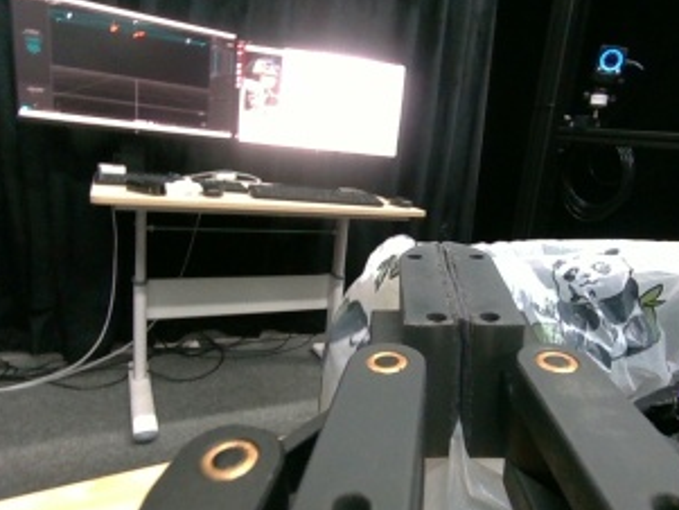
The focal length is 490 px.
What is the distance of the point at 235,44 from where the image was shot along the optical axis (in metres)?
1.699

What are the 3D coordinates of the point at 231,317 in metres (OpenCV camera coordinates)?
(-0.462, 0.271, 2.194)

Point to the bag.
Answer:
(648, 303)

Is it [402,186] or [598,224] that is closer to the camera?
[598,224]

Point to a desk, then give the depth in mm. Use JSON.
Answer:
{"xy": [253, 201], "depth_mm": 1486}

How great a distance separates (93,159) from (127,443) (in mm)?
953

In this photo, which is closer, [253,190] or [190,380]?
[253,190]

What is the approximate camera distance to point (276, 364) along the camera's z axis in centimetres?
202.5

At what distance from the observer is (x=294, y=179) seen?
6.786 ft

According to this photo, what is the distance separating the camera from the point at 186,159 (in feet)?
6.222

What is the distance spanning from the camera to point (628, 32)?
48.61 inches

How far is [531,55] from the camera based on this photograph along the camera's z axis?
1.346 metres

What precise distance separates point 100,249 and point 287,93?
2.861 ft

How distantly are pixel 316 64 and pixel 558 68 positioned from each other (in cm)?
83.0

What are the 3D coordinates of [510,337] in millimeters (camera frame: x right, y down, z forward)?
(28, 14, 78)

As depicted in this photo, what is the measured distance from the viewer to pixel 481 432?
8.0cm

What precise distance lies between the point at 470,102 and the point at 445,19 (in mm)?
395

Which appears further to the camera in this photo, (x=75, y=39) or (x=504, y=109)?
(x=75, y=39)

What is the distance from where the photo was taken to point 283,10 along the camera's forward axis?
1946mm
